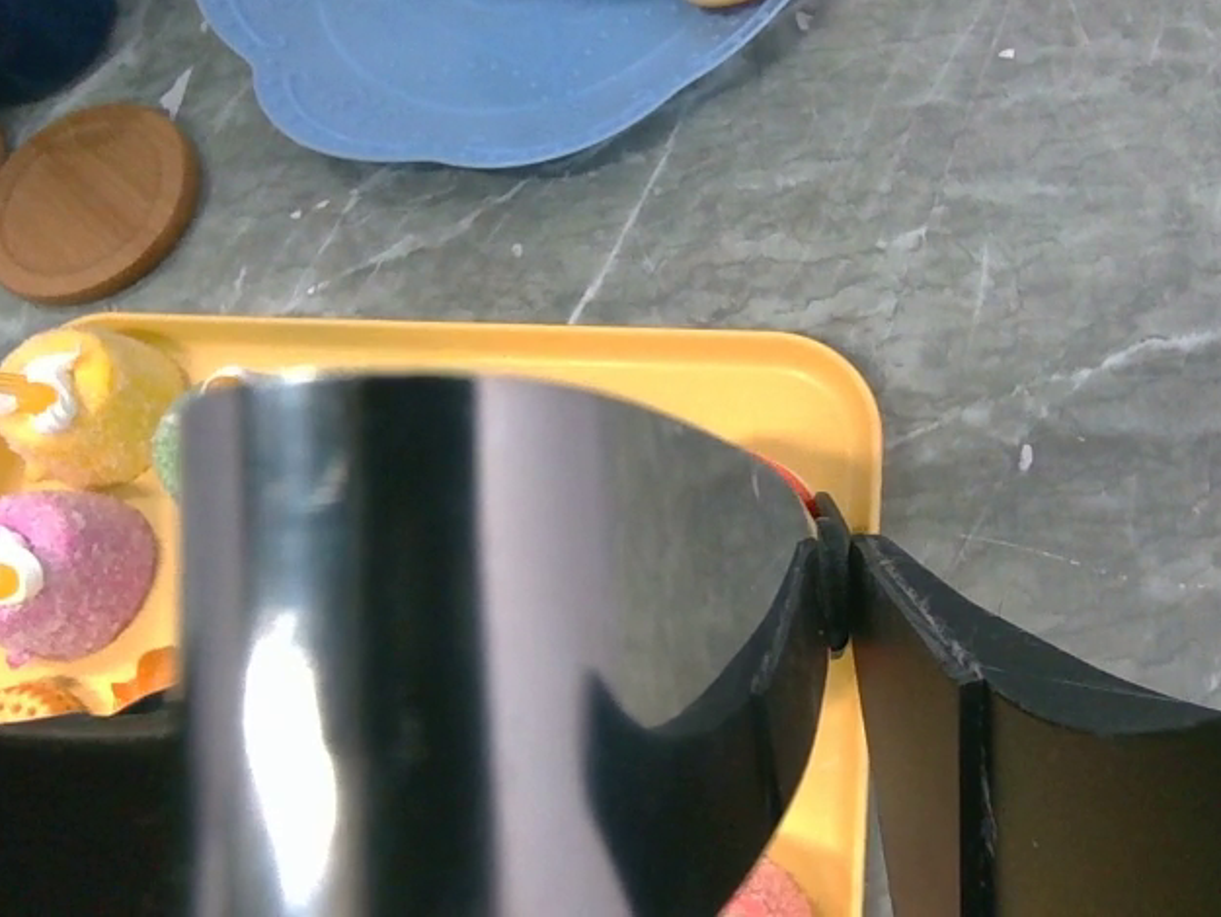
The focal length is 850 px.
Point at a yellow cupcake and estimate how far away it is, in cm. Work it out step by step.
Location: (112, 375)
Opposite edges: (40, 477), (107, 332)
Apparent size = √((107 − 40)² + (477 − 332)²) = 160 px
Physical size ≈ 5.3 cm
Depth = focal length × physical size / apparent size = 850 × 5.3 / 160 = 28.2 cm
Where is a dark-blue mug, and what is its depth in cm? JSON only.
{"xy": [2, 38], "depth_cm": 33.4}
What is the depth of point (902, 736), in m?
0.109
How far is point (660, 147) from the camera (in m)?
0.312
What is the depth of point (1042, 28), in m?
0.308
